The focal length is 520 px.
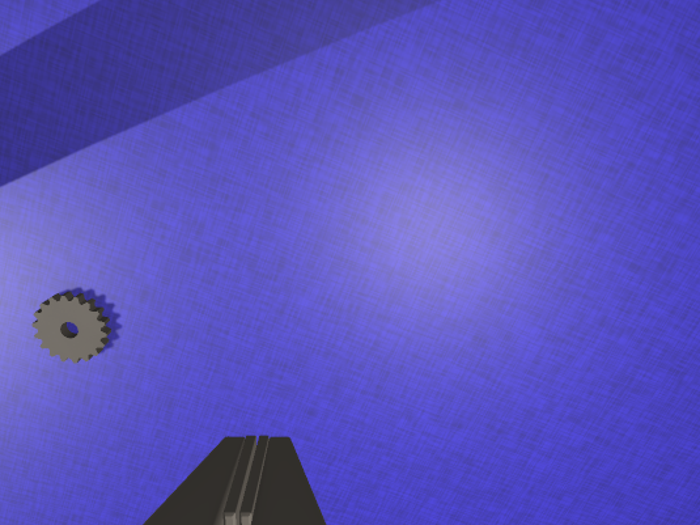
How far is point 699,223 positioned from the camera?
38.3cm

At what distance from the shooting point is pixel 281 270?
383 millimetres

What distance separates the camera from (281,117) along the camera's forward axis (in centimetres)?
35.3

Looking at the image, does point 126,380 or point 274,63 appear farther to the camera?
point 126,380

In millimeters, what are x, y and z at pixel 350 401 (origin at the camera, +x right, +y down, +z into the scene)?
(0, 111, 414)

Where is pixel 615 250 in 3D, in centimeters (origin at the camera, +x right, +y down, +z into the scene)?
(19.3, -0.8, 38.7)

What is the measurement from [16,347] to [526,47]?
1.394 ft

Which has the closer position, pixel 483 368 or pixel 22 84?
pixel 22 84

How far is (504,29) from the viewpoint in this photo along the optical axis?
13.51 inches

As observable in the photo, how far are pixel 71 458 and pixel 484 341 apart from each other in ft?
1.142

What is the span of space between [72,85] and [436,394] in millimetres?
342

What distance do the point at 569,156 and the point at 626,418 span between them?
0.720 feet

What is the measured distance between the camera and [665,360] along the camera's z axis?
16.26 inches

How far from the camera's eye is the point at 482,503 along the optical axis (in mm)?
446

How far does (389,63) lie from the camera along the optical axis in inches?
13.64

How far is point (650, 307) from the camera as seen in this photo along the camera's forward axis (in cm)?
40.0
